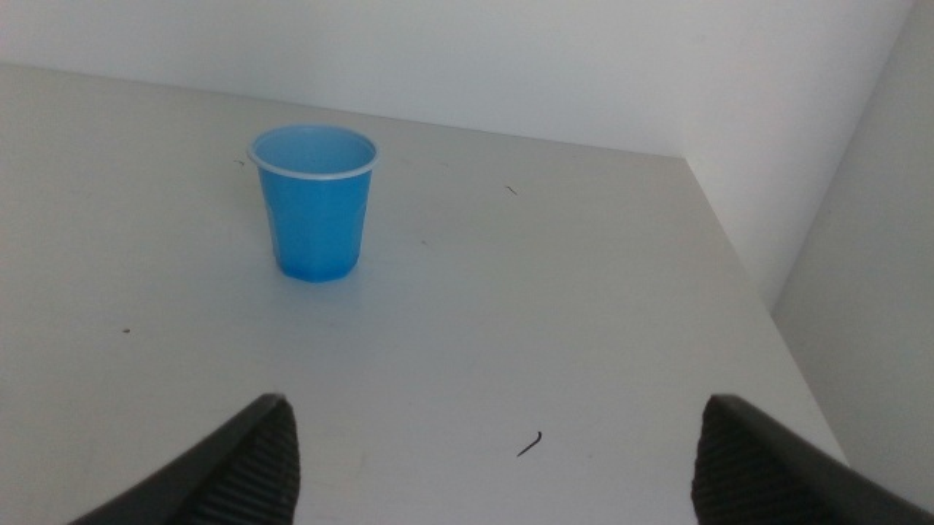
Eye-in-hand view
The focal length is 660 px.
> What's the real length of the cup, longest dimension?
9.2 cm
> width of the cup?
5.8 cm
